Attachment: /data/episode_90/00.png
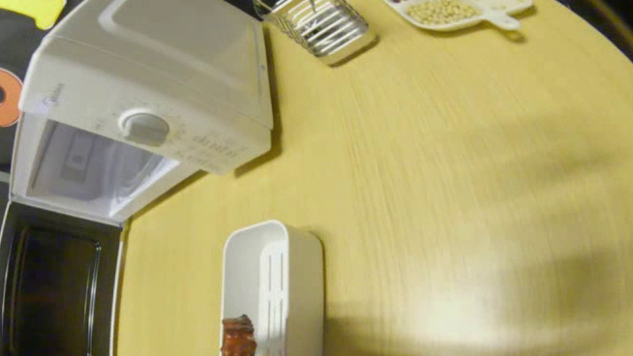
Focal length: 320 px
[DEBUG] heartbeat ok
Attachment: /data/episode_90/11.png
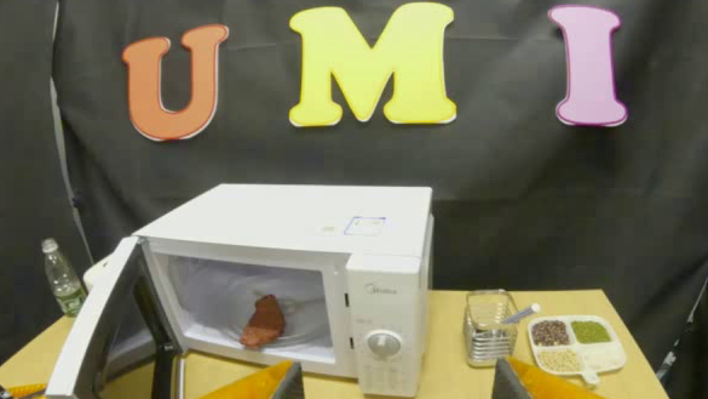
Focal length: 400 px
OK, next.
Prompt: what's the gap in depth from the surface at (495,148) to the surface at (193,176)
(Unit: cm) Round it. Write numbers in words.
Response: seventeen centimetres

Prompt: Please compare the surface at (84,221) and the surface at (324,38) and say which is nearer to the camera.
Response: the surface at (324,38)

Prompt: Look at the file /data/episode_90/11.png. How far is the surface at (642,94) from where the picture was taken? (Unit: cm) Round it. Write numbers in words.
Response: sixty-four centimetres

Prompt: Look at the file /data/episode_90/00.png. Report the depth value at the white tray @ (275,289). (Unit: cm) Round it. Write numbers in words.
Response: twenty-three centimetres

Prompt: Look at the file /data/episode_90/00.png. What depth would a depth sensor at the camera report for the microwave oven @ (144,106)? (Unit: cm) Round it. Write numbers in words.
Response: twenty-two centimetres

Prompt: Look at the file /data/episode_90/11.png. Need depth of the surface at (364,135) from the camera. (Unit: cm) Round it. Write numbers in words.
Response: eighty-four centimetres

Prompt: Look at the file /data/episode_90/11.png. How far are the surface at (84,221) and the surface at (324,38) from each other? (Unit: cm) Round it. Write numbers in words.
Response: one hundred two centimetres

